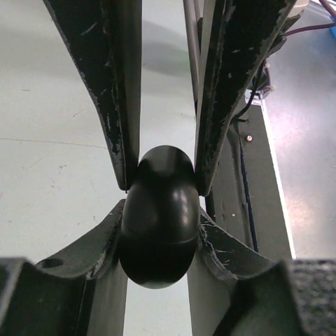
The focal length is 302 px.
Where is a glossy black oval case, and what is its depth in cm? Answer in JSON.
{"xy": [159, 217], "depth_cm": 8.9}
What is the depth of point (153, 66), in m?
0.456
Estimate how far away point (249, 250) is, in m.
0.084
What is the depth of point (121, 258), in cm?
9.6
